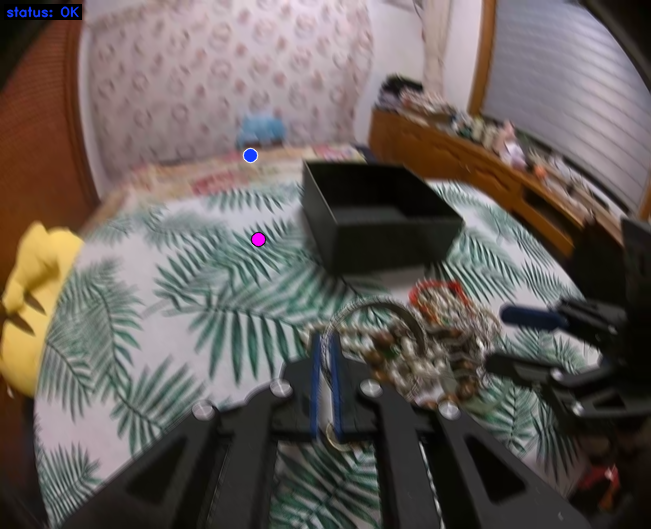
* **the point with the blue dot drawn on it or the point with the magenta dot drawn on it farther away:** the point with the blue dot drawn on it
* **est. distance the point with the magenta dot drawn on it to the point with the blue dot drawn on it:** 47 inches
